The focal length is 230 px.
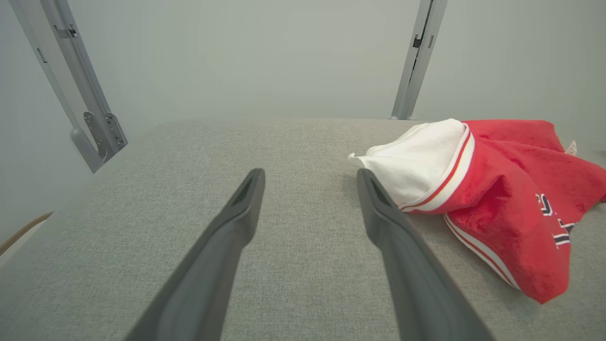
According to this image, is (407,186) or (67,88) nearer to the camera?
(407,186)

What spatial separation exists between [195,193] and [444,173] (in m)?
0.273

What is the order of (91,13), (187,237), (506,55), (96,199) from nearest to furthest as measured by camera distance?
(187,237)
(96,199)
(91,13)
(506,55)

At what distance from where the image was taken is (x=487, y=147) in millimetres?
257

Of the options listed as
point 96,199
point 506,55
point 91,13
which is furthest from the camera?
point 506,55

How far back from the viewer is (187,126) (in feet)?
1.441

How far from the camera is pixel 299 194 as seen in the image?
10.98 inches

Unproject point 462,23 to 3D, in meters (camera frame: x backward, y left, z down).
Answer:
(-0.655, -0.468, -0.409)

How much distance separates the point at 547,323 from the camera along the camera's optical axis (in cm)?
17.7

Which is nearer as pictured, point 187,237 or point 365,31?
point 187,237

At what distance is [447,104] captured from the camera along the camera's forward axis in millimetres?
795

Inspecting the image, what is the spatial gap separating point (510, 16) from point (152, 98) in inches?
44.33

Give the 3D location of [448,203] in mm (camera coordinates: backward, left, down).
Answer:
(-208, -133, 37)

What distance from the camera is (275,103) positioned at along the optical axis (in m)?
0.771

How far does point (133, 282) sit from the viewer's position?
0.638 ft

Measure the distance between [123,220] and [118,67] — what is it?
0.672 m

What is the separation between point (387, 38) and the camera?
67.2 cm

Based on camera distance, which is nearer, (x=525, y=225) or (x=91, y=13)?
(x=525, y=225)

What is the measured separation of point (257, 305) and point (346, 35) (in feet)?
2.301

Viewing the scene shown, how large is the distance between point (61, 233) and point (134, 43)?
636 mm

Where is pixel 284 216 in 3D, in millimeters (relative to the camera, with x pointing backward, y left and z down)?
(-252, 20, 58)

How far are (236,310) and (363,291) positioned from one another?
10.6 cm

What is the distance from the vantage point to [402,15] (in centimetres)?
64.0
